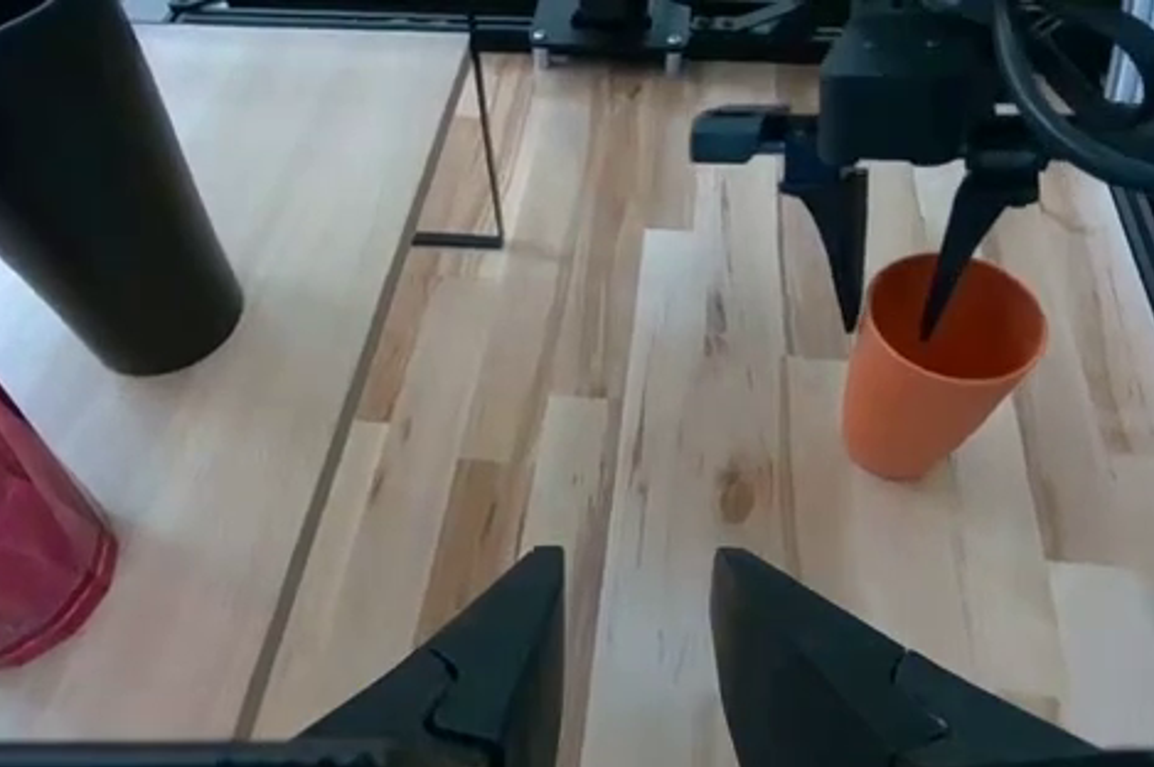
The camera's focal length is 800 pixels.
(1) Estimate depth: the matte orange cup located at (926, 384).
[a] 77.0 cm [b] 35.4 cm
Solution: b
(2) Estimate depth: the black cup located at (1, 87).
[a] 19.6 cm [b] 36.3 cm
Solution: a
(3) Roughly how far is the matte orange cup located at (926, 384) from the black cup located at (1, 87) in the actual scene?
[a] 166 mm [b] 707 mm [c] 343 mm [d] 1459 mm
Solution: c
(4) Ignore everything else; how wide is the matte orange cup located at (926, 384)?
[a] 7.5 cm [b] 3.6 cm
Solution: a
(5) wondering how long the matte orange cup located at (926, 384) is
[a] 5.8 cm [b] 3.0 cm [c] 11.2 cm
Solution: c
